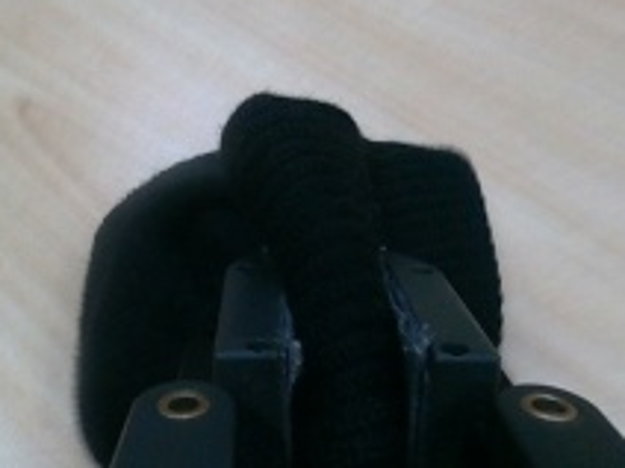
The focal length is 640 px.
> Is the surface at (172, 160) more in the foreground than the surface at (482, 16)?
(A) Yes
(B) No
(A) Yes
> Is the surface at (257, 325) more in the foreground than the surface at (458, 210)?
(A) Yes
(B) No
(A) Yes
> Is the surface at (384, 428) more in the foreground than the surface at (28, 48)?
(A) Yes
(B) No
(A) Yes
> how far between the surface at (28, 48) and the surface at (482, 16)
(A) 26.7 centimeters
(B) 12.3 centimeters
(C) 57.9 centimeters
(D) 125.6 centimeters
(B) 12.3 centimeters
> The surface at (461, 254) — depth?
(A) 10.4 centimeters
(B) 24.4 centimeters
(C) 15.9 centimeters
(A) 10.4 centimeters
